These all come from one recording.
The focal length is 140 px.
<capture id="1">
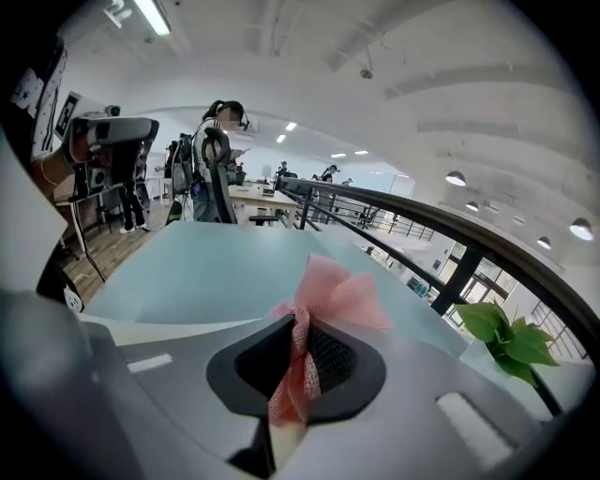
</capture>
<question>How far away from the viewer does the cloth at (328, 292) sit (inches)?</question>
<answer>4.6</answer>
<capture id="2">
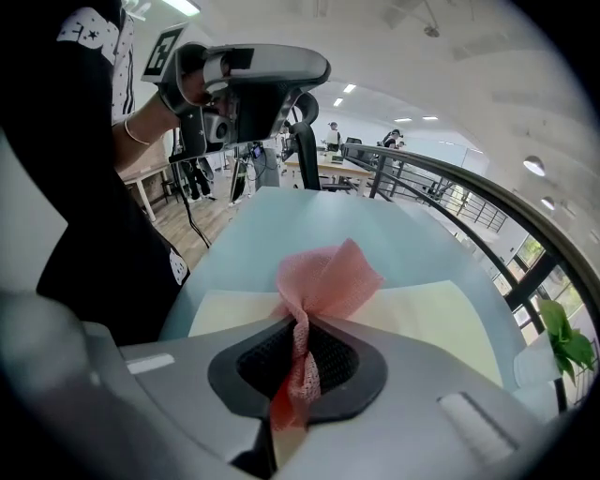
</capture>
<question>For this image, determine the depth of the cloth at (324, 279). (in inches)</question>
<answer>4.6</answer>
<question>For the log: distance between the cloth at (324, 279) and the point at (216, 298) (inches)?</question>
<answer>4.2</answer>
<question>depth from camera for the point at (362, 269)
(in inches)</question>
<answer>4.8</answer>
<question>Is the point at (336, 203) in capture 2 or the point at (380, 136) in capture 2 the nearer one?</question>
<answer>point at (336, 203) in capture 2</answer>
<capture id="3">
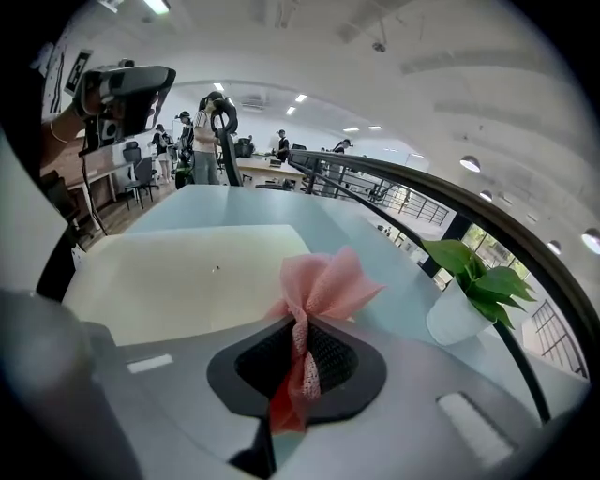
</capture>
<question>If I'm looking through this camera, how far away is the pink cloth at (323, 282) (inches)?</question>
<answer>4.6</answer>
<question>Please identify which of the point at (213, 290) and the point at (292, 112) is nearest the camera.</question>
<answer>point at (213, 290)</answer>
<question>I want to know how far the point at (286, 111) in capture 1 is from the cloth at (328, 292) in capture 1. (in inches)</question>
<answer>128.2</answer>
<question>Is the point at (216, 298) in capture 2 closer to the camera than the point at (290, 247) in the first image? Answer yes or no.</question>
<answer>yes</answer>
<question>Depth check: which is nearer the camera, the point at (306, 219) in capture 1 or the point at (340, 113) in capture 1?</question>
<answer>point at (306, 219) in capture 1</answer>
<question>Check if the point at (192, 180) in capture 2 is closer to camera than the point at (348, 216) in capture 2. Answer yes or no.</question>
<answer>no</answer>
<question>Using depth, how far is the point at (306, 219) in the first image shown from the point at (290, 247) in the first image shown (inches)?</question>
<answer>44.5</answer>
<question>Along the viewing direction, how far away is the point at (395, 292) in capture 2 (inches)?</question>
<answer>5.4</answer>
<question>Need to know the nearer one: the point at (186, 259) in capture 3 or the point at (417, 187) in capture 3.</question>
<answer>point at (186, 259) in capture 3</answer>
